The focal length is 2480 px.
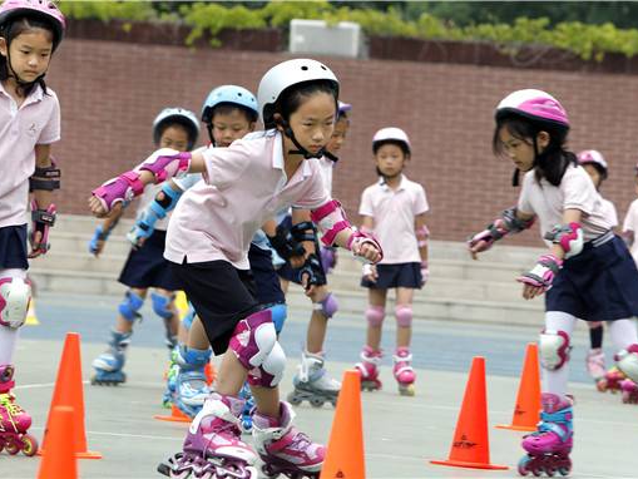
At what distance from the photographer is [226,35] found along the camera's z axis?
4183 cm

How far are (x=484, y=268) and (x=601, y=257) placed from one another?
25.4 meters

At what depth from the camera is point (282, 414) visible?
11.0 meters

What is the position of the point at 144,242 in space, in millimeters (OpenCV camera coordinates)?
(-1250, 22, 17812)

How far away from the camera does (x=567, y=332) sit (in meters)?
13.0

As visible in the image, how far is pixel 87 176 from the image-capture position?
42138 millimetres

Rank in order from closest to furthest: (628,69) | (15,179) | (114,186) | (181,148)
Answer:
(114,186), (15,179), (181,148), (628,69)

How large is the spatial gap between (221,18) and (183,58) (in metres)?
1.05

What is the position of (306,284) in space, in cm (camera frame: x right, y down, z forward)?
(-6, 22, 1247)

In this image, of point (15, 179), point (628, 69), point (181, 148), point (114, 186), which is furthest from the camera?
point (628, 69)

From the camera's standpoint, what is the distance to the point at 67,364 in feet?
40.3

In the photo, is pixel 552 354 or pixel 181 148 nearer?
pixel 552 354

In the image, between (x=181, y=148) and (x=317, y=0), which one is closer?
(x=181, y=148)

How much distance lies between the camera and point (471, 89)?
4072 cm

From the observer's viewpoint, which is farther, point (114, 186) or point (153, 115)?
point (153, 115)

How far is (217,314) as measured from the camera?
1066 centimetres

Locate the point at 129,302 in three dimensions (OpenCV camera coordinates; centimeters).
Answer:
(-140, 47, 1835)

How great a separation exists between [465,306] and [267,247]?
22.2 metres

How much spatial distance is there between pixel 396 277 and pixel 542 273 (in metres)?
8.62

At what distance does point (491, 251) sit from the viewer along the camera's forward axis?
3927 cm

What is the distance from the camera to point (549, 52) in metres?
40.6

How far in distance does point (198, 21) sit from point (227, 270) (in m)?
31.1

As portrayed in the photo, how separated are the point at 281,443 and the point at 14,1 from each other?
8.41 feet
